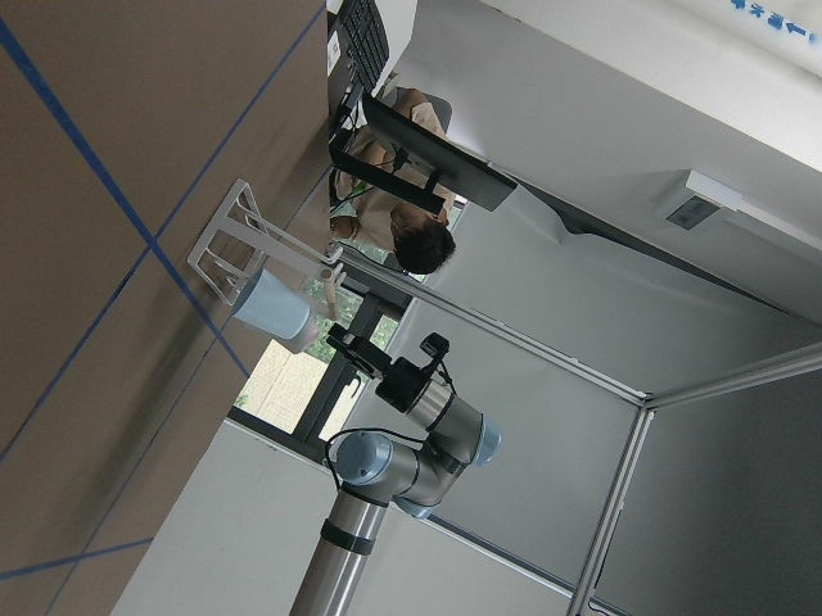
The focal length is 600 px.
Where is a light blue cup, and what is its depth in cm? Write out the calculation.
Pixel: (266, 304)
Opposite edges: (243, 289), (304, 324)
Span in the image = sqrt((304 - 243)^2 + (324 - 289)^2) = 70 px
Real span ≈ 9.2 cm
Distance from the camera = focal length * real span / span in the image = 600 * 9.2 / 70 = 78.9 cm
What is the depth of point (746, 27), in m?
2.205
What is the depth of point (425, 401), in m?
0.889
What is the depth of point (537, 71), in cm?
240.4
